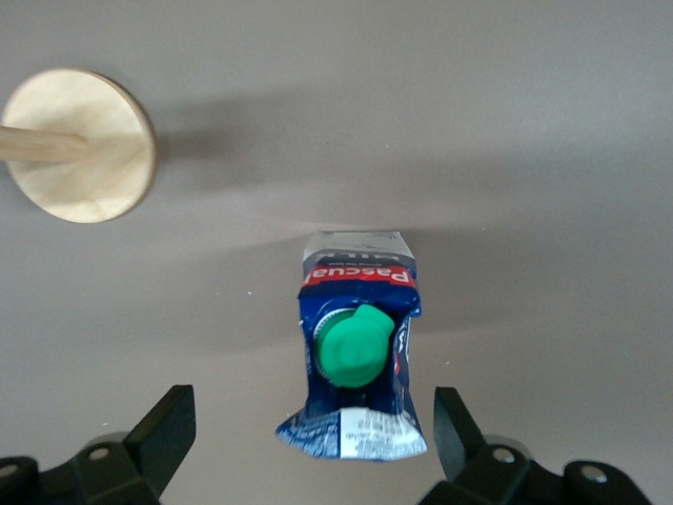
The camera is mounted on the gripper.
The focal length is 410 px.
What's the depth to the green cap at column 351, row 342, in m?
0.165 m.
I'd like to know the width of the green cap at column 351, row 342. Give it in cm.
3.5 cm.
